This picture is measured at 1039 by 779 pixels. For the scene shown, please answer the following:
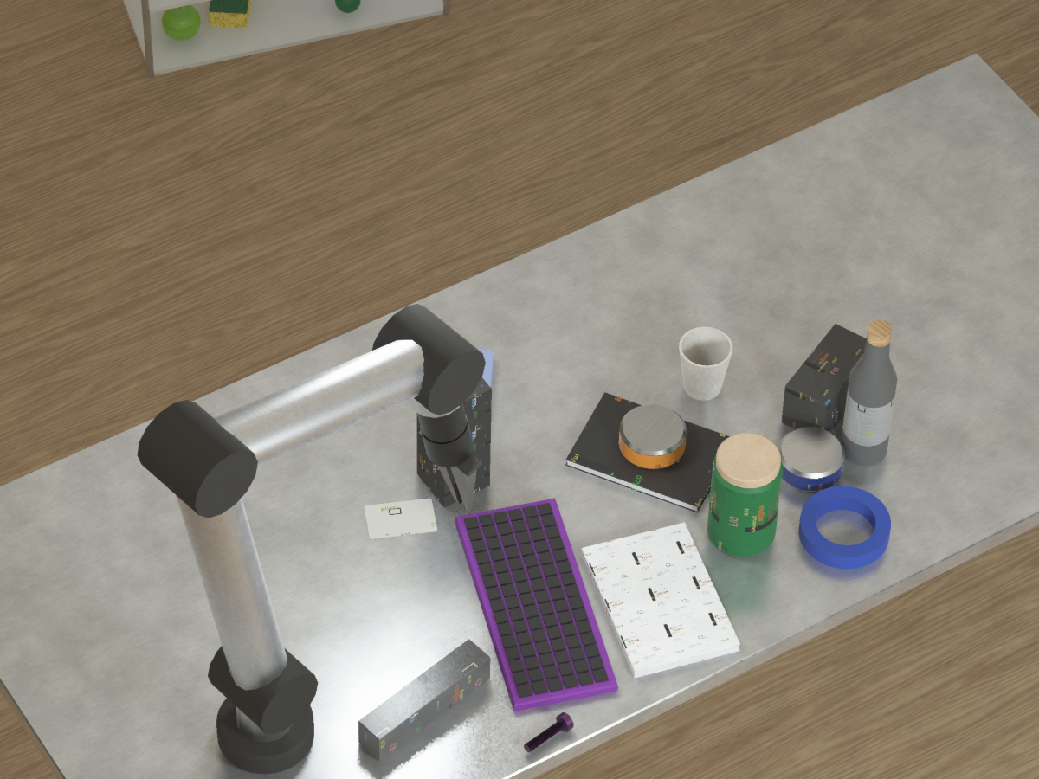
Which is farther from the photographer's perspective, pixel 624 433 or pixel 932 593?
pixel 932 593

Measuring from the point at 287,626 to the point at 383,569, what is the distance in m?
0.147

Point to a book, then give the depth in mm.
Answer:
[660, 600], 4765 mm

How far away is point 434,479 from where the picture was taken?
485.8cm

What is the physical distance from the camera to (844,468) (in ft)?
16.155

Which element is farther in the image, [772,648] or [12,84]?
[12,84]

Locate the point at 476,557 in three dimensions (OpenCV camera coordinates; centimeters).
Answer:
(-5.3, 20.9, 479.8)

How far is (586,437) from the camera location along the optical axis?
16.188 feet

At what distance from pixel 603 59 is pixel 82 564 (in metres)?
1.831

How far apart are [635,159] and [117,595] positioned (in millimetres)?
1680

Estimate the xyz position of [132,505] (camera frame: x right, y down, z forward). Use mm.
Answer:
(-486, 147, 4863)

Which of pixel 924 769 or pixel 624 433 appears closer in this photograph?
pixel 624 433

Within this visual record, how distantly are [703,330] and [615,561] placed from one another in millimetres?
356

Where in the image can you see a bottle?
(870, 399)

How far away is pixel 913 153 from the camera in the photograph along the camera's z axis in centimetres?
528.9

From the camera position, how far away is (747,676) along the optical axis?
5.515m

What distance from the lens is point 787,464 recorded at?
16.019ft

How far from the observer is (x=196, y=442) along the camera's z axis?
4.118m

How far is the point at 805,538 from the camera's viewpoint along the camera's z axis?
15.826 feet
